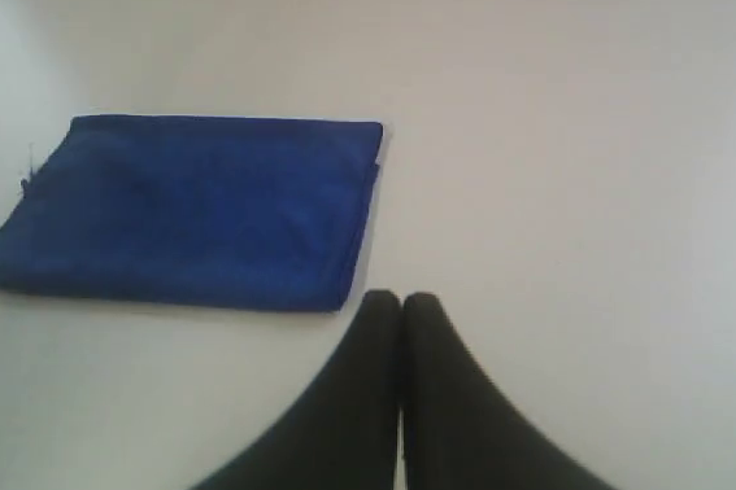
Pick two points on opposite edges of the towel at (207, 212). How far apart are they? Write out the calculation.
Real span ≈ 30.6 cm
Edge pixels: (15, 206), (371, 218)
Span in the image = √((371 − 15)² + (218 − 206)²) = 356 px
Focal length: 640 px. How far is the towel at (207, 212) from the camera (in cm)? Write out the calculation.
Depth = focal length × real span / span in the image = 640 × 30.6 / 356 = 55.0 cm
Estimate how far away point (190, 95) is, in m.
0.643
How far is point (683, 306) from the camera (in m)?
0.434
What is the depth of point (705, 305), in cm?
43.3
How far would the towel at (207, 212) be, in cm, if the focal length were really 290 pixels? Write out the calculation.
Depth = focal length × real span / span in the image = 290 × 30.6 / 356 = 24.9 cm
